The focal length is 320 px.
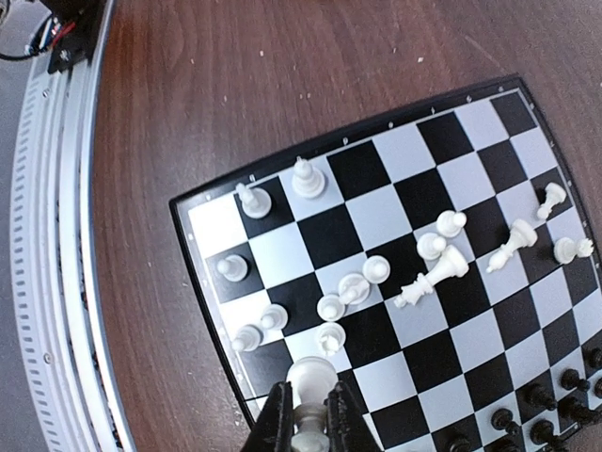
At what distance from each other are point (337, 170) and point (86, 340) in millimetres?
244

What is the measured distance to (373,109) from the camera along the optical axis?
214mm

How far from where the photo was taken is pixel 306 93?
0.22 meters

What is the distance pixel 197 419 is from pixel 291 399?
0.17 metres

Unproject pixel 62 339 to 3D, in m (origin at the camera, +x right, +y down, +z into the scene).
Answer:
(-0.217, 0.103, 0.215)

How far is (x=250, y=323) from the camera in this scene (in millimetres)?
186

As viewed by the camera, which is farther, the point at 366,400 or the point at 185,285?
the point at 185,285

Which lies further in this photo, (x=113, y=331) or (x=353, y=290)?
(x=113, y=331)

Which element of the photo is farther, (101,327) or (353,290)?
(101,327)

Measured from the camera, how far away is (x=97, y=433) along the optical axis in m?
0.20

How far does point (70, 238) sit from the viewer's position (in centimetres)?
22.7

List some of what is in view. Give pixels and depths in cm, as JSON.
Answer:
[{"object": "metal rail", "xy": [48, 282], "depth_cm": 22.3}, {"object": "board", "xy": [381, 217], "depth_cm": 18.7}]

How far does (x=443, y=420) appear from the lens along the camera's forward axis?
0.538 feet

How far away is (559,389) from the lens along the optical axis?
15.6cm

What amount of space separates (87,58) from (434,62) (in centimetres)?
34.1

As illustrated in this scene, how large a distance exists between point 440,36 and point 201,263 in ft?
0.84

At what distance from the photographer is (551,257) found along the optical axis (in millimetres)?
171

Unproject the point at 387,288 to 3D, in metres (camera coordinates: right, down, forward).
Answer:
(0.048, 0.038, 0.181)
